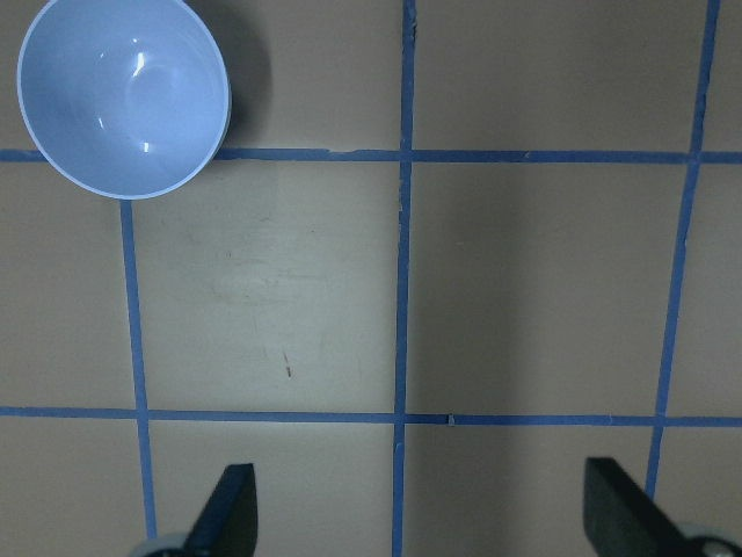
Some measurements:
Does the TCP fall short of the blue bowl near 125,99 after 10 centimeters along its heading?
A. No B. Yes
B
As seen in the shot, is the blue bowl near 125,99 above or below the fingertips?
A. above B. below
A
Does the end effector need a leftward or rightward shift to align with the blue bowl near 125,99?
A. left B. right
A
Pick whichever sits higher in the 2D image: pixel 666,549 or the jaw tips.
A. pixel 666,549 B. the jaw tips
B
